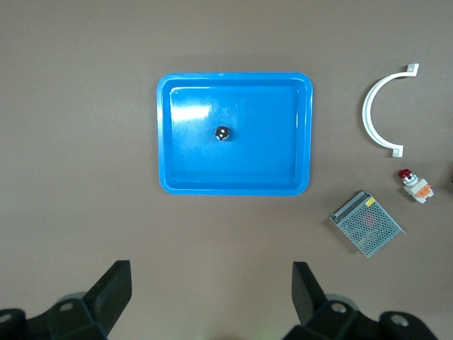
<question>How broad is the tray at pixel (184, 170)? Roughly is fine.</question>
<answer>33 cm</answer>
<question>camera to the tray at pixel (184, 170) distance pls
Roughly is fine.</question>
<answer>64 cm</answer>
